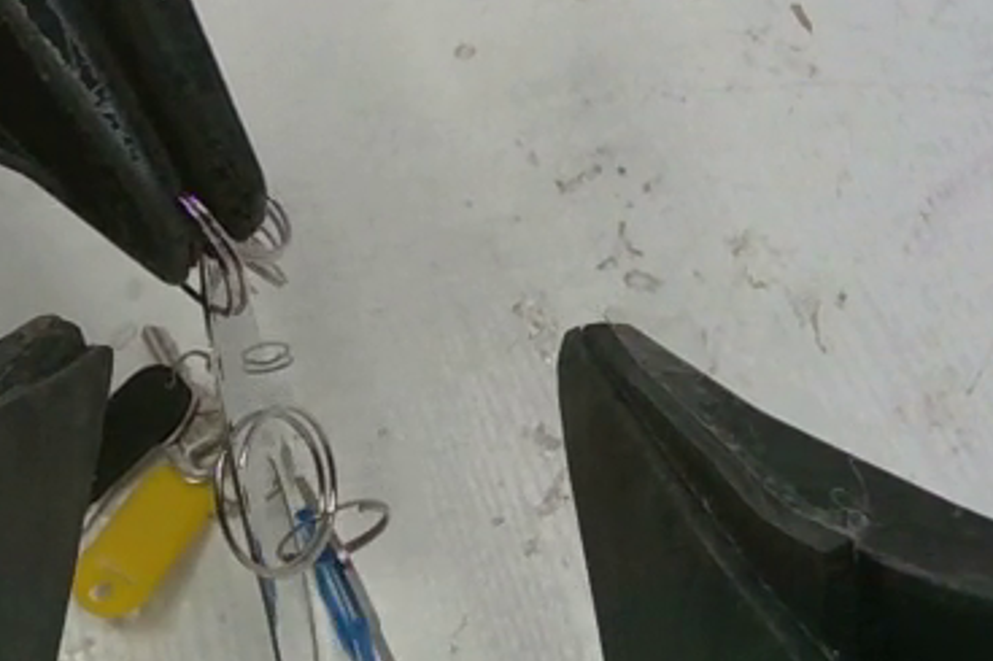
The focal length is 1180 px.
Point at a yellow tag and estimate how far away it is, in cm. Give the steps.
Position in the image: (147, 532)
Edges: (87, 610), (188, 480)
Size in pixels = √((188 - 87)² + (610 - 480)²) = 165 px
Actual size ≈ 4.2 cm
Distance from the camera = focal length · actual size / size in pixels = 1180 · 4.2 / 165 = 30.0 cm
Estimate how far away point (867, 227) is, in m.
0.339
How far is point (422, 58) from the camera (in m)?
0.391
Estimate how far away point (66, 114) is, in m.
0.144
